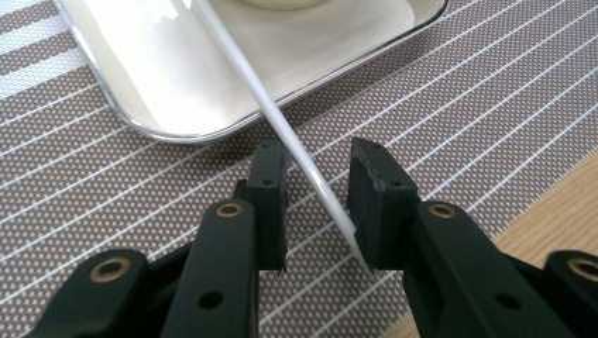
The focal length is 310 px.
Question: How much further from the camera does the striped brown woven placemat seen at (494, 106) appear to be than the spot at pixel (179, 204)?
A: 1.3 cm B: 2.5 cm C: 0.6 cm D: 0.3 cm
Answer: B

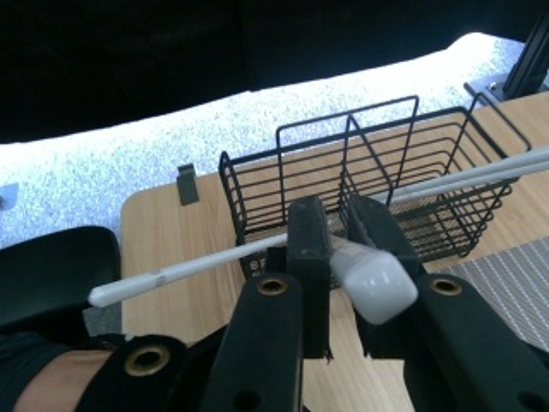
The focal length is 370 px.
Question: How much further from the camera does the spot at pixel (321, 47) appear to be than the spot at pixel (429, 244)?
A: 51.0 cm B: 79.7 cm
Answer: B

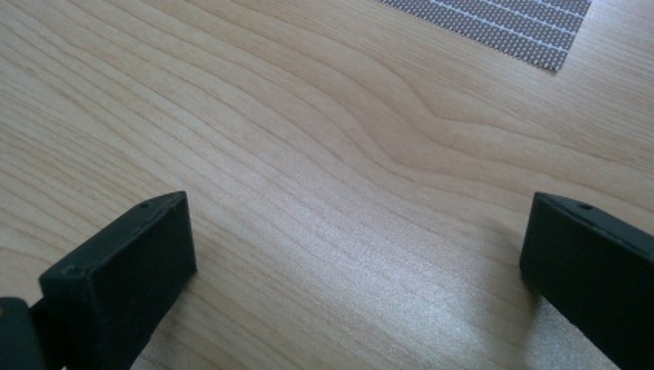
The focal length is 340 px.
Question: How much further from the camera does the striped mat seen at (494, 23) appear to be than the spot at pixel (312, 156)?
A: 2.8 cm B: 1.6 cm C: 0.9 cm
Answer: A

